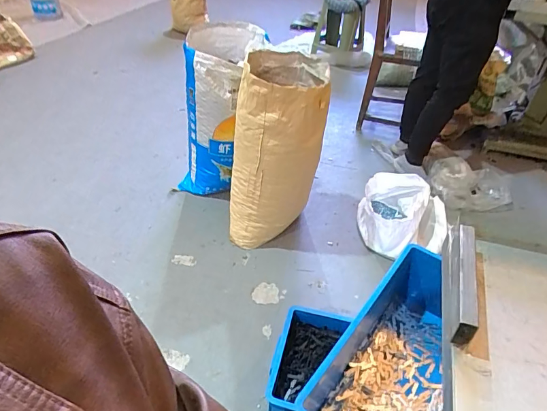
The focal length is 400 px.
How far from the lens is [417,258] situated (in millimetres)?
1149

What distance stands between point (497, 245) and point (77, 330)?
58.3 cm

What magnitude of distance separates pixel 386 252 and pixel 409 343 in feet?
1.978

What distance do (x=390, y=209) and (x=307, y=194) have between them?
0.617m

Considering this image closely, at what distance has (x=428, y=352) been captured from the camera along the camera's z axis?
1.115 metres

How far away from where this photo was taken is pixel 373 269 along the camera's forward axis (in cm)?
163.8

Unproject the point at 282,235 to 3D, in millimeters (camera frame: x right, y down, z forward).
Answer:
(39, 140, 1871)

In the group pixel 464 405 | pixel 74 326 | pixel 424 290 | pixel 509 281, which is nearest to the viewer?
pixel 74 326

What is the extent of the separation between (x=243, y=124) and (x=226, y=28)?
1.928 ft

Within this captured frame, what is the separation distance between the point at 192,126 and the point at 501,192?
1599 mm

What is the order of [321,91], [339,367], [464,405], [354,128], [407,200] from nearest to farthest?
[464,405], [339,367], [321,91], [407,200], [354,128]

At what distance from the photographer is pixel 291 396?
1.079m

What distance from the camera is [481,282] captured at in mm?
529

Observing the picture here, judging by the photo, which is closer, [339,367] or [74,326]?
[74,326]

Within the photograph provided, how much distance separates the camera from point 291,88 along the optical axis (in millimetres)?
1284

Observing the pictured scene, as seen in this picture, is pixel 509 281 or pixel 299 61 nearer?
pixel 509 281

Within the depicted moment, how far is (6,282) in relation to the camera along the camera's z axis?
0.578ft

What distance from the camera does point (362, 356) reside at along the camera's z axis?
1.081 meters

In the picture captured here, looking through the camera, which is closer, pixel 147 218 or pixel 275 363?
pixel 275 363

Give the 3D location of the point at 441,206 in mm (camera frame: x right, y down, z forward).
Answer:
(766, 5, 1849)

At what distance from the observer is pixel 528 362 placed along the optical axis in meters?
0.443

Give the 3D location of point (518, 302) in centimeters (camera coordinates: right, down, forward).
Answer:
(30.8, 12.2, 50.9)

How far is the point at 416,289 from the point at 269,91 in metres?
0.750
